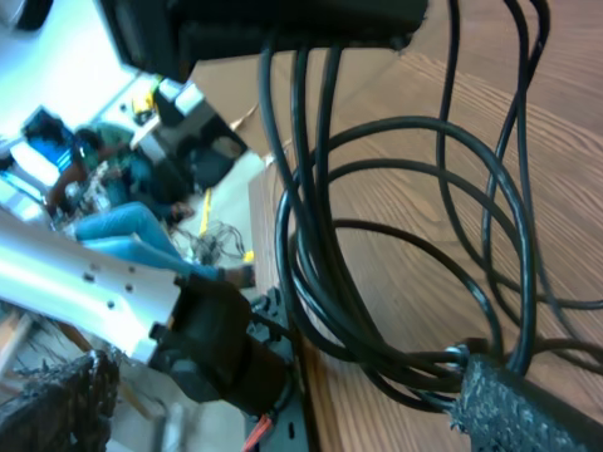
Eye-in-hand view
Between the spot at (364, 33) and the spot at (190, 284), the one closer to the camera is the spot at (364, 33).
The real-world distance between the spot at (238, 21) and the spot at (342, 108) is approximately 73.0 cm.
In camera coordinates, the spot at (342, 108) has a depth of 82.8 cm.
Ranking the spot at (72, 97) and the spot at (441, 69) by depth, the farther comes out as the spot at (72, 97).
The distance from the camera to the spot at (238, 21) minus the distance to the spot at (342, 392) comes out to -26.1 cm.
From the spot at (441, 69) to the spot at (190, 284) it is 55.4 cm.
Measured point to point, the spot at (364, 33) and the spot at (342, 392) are 33.9 cm apart.
